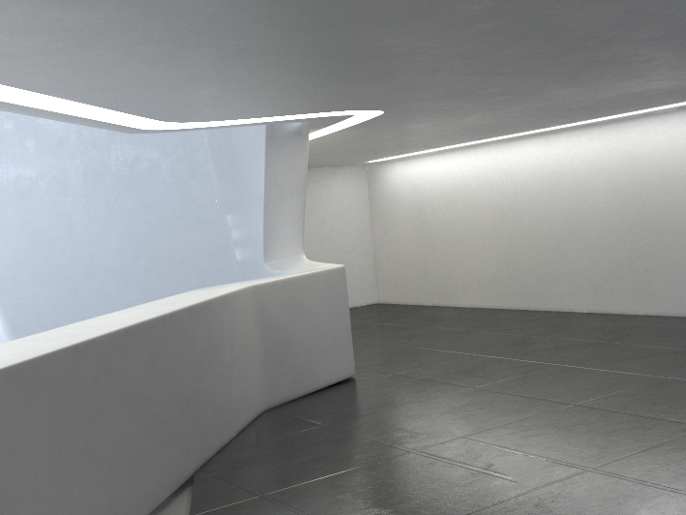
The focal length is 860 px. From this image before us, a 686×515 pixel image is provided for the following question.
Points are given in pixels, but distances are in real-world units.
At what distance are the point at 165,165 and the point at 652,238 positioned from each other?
385 inches

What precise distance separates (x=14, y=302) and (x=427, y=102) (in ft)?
42.9

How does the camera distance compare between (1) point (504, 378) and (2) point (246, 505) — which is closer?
(2) point (246, 505)

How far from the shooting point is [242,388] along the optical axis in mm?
10615

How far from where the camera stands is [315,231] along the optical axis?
895 inches

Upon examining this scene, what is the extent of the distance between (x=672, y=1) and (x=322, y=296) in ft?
23.0

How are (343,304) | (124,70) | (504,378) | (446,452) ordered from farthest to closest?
(343,304)
(504,378)
(446,452)
(124,70)

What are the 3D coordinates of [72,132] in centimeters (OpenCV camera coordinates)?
(-598, -277, 1898)

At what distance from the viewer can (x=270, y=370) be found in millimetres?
11582

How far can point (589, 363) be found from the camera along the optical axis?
12.4 meters

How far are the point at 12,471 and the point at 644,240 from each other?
531 inches

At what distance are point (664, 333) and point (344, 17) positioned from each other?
10.3 meters

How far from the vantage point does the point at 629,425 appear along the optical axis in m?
8.95

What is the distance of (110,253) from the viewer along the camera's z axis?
18.7 m

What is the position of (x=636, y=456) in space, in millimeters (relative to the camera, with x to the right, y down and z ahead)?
(2691, 1823, 7896)

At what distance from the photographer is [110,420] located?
7.14 meters

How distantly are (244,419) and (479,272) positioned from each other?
1086 cm

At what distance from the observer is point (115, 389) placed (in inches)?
286

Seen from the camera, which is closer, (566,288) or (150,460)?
(150,460)

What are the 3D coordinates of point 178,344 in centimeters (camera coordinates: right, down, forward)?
(-165, 87, 871)

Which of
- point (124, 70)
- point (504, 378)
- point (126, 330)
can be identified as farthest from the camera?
point (504, 378)

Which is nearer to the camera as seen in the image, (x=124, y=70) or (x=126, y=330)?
(x=124, y=70)

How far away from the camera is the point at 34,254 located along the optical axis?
19960 mm
